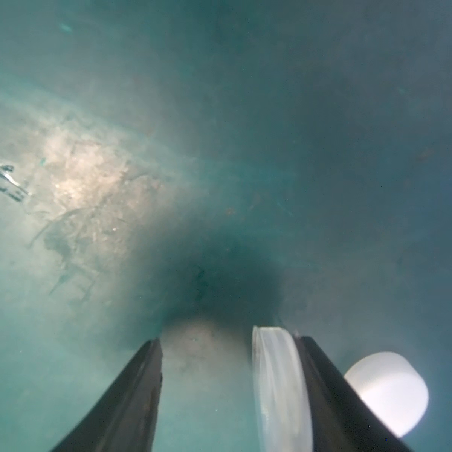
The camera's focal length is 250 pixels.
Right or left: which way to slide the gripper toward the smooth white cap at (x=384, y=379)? right
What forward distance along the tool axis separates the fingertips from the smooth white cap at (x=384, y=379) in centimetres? 0.8
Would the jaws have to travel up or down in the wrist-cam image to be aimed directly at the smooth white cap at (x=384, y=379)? down
